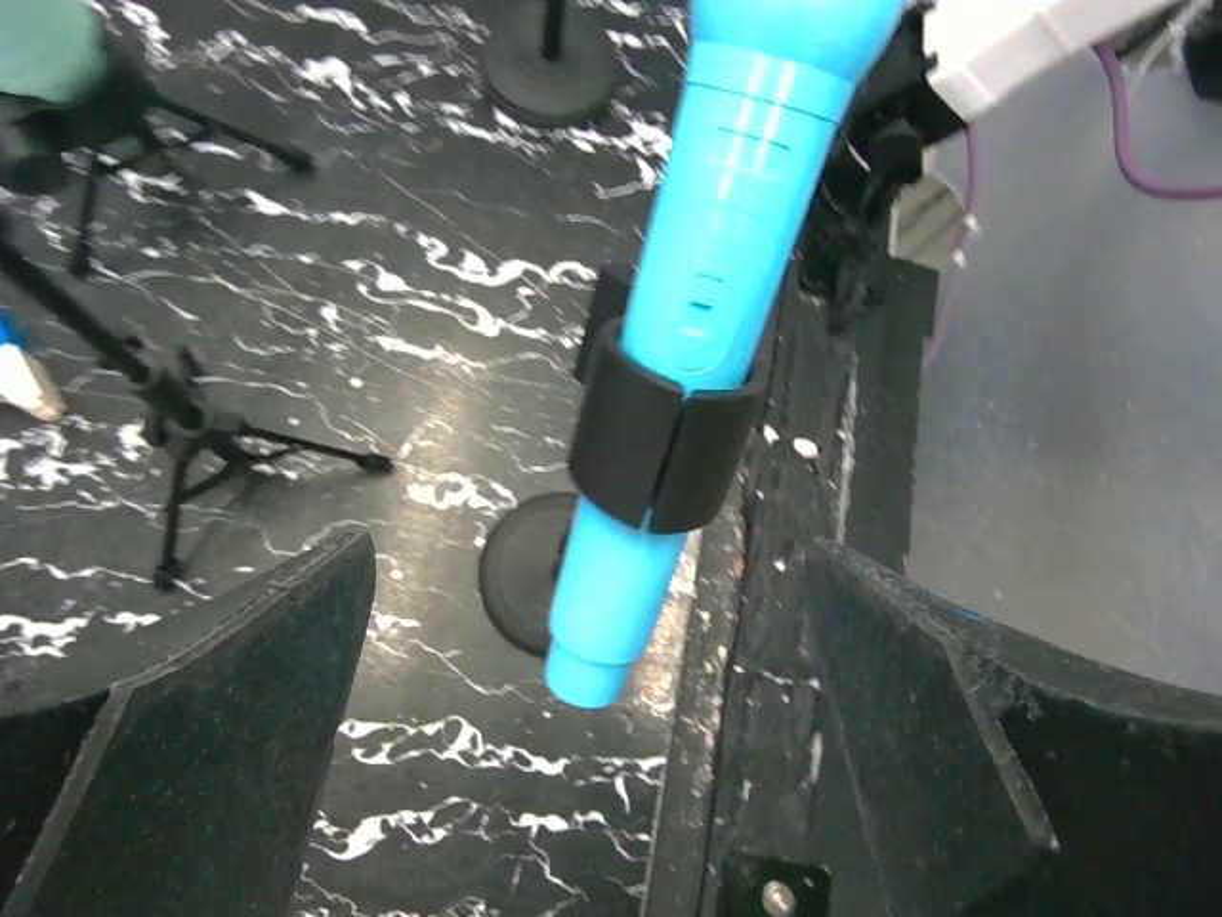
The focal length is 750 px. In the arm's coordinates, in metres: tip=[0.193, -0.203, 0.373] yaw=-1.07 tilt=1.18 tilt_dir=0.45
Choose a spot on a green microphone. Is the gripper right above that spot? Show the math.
Green microphone: pixel (52, 56)
Spot straight below the gripper: (557, 599)
Error right in the picture ≈ -0.132 m
Error up in the picture ≈ 0.122 m
Picture right, in the arm's axes = (cos(yaw), sin(yaw)) = (cos(-1.07), sin(-1.07)) = (0.480, -0.877)
Picture up, in the arm's axes = (-sin(yaw), cos(yaw)) = (0.877, 0.480)
Move = error right * picture right + error up * picture up = -0.132 * (0.480, -0.877) + 0.122 * (0.877, 0.480) = (0.044, 0.174) m
New position = tip + move = (0.193, -0.203) + (0.044, 0.174) = (0.237, -0.029) m
Distance to move = sqrt(0.044^2 + 0.174^2) = 0.179 m
Lined up (within 0.02 m)? 0.179 >= 0.02, so no
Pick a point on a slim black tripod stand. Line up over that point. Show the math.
Slim black tripod stand: pixel (184, 425)
Spot straight below the gripper: (557, 599)
Error right in the picture ≈ -0.185 m
Error up in the picture ≈ 0.109 m
Picture right, in the arm's axes = (cos(yaw), sin(yaw)) = (cos(-1.07), sin(-1.07)) = (0.480, -0.877)
Picture up, in the arm's axes = (-sin(yaw), cos(yaw)) = (0.877, 0.480)
Move = error right * picture right + error up * picture up = -0.185 * (0.480, -0.877) + 0.109 * (0.877, 0.480) = (0.007, 0.215) m
New position = tip + move = (0.193, -0.203) + (0.007, 0.215) = (0.200, 0.012) m
Distance to move = sqrt(0.007^2 + 0.215^2) = 0.215 m
Lined up to begin with (within 0.02 m)? 0.215 >= 0.02, so no
